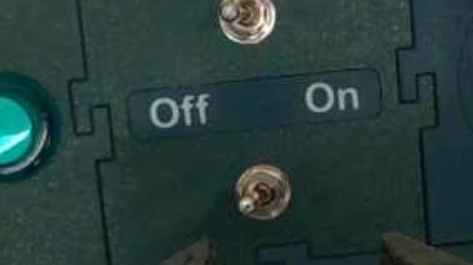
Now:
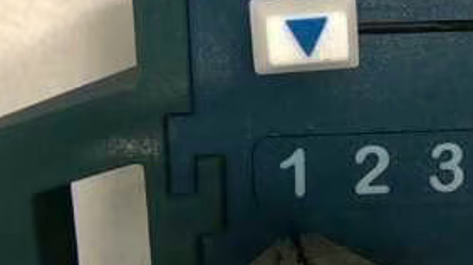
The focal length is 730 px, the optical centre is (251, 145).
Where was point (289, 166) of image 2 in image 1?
out of view
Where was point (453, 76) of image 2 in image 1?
out of view
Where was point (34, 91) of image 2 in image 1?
out of view
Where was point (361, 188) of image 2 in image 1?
out of view
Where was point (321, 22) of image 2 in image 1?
out of view
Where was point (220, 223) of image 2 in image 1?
out of view
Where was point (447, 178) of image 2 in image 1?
out of view
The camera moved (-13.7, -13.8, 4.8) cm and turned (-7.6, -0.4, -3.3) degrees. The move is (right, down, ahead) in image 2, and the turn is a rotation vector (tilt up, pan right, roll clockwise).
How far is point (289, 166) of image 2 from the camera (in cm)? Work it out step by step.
Same point in image 1: out of view, so can't triangulate
Depth ≈ 14.4 cm
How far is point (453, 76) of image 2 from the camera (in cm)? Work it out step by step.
Same point in image 1: out of view, so can't triangulate
Depth ≈ 14.0 cm
